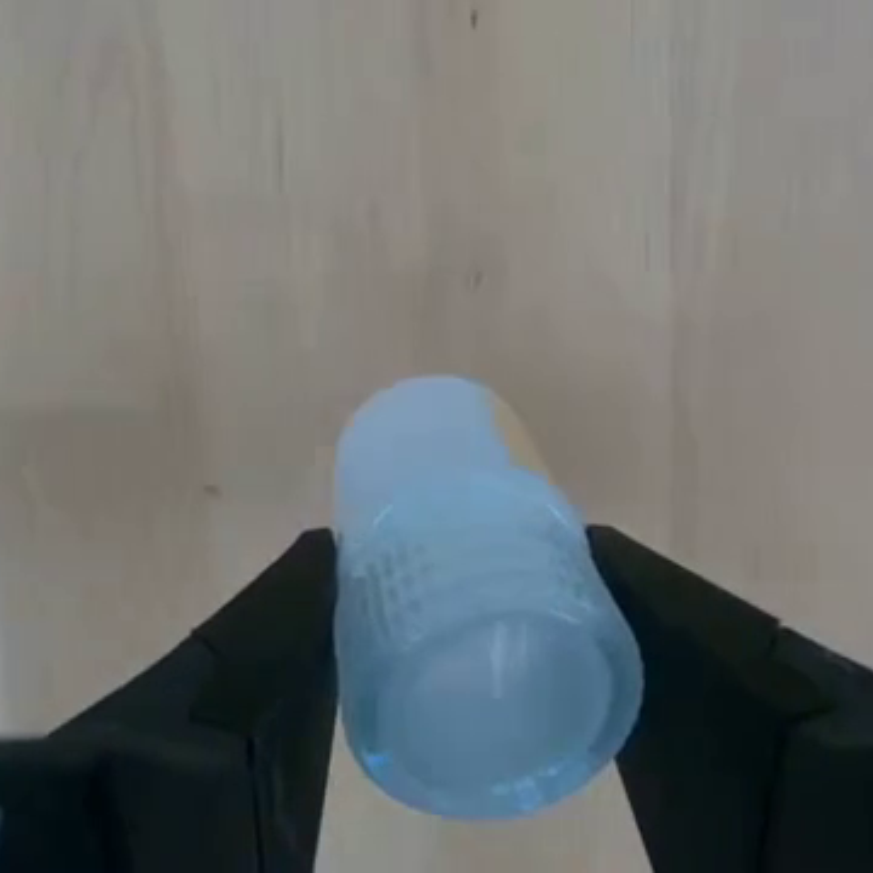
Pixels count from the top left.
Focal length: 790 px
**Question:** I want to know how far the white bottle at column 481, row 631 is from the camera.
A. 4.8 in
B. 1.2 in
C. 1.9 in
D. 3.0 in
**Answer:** D

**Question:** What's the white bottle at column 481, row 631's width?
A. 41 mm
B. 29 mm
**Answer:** B

